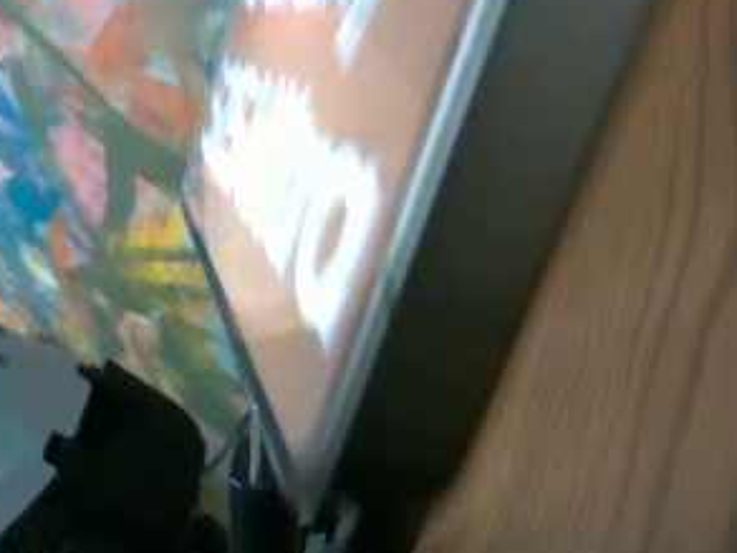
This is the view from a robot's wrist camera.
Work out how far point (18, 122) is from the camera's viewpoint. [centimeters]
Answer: 109.6
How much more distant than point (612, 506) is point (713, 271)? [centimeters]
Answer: 5.4
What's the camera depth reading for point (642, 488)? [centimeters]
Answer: 33.1
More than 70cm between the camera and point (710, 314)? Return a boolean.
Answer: false
